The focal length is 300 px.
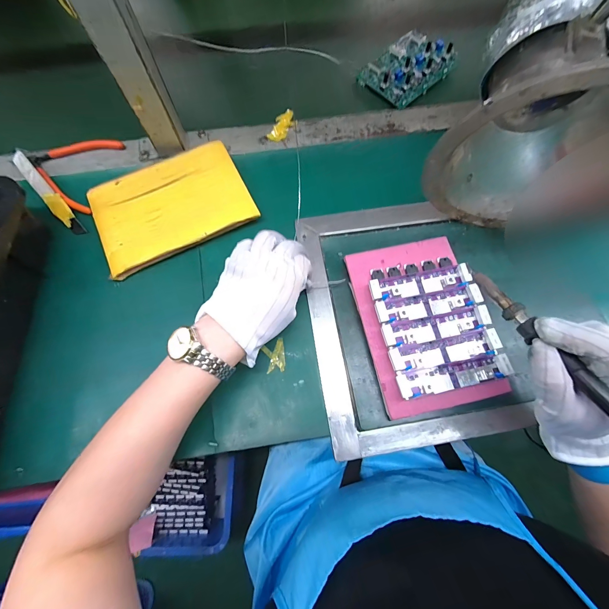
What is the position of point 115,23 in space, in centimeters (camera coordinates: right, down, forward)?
(-17.5, -26.1, 27.5)

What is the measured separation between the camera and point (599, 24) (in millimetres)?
261

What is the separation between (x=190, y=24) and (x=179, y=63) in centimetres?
10.0

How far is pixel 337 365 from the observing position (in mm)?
341

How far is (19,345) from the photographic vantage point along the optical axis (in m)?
0.33

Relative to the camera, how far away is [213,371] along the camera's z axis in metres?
0.26

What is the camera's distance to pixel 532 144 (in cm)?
35.3

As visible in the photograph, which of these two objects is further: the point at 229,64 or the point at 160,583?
the point at 160,583

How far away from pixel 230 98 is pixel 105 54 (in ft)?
1.05

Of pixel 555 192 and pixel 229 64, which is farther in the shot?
pixel 229 64

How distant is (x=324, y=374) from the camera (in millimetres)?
337

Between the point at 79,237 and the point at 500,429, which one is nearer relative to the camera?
the point at 500,429

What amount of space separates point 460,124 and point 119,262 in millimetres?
397

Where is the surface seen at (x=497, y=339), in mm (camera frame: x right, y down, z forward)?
(212, 38, 326)

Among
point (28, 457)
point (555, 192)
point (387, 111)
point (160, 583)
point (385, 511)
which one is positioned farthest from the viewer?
point (160, 583)

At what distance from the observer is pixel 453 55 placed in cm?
47.7

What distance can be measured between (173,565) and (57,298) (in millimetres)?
934

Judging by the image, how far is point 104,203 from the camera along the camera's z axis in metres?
0.39

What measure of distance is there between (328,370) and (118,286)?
27.7cm

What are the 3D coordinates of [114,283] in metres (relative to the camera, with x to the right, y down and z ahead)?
(-0.235, -0.026, 0.368)

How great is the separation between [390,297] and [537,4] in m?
0.32

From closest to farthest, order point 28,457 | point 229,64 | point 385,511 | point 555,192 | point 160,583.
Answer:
point 385,511 → point 28,457 → point 555,192 → point 229,64 → point 160,583

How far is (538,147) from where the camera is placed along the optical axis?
14.14 inches
